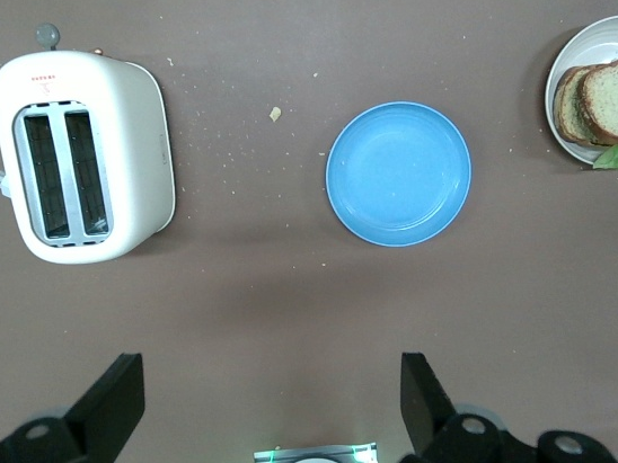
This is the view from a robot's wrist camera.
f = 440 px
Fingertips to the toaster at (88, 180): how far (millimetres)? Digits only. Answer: 395
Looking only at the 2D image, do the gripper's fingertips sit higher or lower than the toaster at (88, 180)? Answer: lower
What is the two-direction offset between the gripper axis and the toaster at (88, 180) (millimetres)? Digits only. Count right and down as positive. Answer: (-225, -53)
